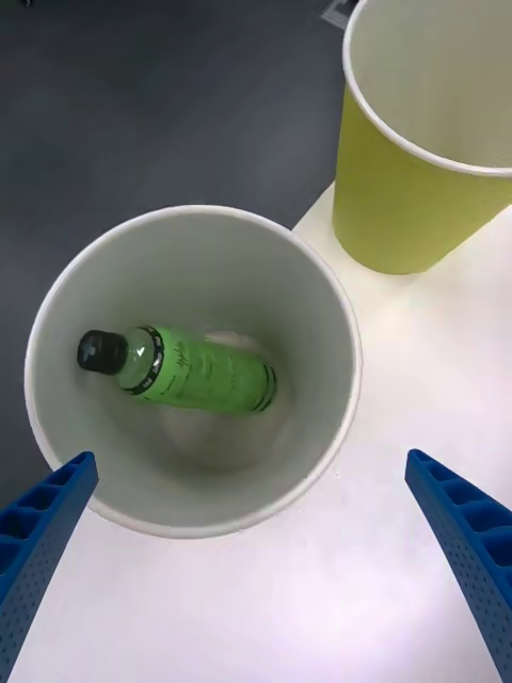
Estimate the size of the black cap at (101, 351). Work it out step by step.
Physical span ~ 3.3 cm
Edge pixels: (78, 347), (126, 356)
Apparent span = sqrt((126 - 78)**2 + (356 - 347)**2) = 49 px
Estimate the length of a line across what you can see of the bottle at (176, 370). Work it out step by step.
Physical span ~ 5.9 cm
Edge pixels: (170, 404), (183, 333)
Apparent span = sqrt((183 - 170)**2 + (404 - 333)**2) = 72 px
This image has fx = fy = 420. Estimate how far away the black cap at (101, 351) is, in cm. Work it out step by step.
Distance from the camera = focal length * physical span / apparent span = 420 * 3.3 / 49 = 28.3 cm
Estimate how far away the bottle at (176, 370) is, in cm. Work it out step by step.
Distance from the camera = focal length * physical span / apparent span = 420 * 5.9 / 72 = 34.4 cm
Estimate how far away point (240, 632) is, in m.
0.42
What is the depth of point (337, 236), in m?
0.52
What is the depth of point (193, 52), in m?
1.57
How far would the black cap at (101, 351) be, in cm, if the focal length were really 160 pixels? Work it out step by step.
Distance from the camera = focal length * physical span / apparent span = 160 * 3.3 / 49 = 10.8 cm
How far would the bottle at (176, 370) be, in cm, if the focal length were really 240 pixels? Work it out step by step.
Distance from the camera = focal length * physical span / apparent span = 240 * 5.9 / 72 = 19.7 cm
